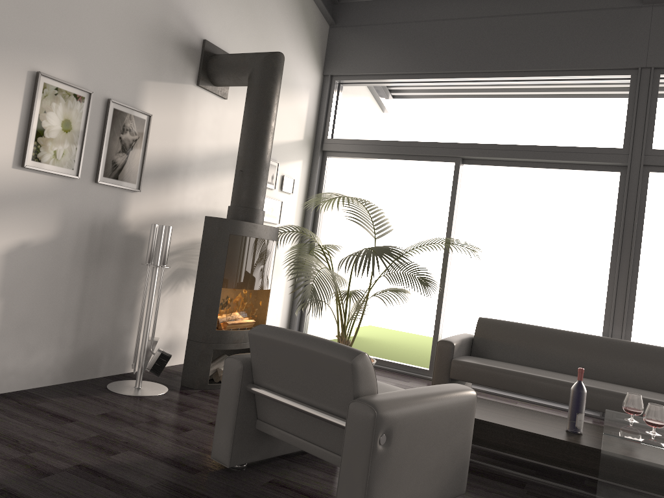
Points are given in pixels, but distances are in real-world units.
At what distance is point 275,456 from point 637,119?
420 cm

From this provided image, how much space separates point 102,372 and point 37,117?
5.96 ft

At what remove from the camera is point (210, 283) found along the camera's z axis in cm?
412

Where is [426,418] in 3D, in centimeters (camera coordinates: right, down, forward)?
(40, 81, 242)

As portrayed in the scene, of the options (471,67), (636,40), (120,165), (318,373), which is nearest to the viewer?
(318,373)

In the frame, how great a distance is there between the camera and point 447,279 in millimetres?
5757

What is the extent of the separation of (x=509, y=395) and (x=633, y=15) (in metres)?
3.59

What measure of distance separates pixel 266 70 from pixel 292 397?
109 inches

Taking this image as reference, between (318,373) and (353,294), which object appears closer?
(318,373)

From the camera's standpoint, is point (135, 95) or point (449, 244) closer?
point (135, 95)

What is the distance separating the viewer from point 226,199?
5154mm

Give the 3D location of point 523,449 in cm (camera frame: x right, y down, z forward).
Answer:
(107, 125, 321)

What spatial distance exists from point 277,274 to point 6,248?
3.03m

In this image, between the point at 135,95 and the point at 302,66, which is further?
the point at 302,66

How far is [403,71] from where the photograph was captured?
6.04 meters

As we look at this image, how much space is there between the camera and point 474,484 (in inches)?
118

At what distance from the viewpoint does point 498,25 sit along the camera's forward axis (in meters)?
5.64

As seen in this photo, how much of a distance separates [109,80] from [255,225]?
1.43 meters

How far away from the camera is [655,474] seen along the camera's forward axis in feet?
9.49

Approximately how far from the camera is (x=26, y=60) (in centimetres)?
335

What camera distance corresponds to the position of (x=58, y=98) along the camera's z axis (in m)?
3.54

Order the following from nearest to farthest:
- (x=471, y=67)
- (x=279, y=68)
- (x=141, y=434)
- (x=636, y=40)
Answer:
(x=141, y=434)
(x=279, y=68)
(x=636, y=40)
(x=471, y=67)

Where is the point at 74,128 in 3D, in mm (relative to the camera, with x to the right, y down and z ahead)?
(-1644, -630, 3665)
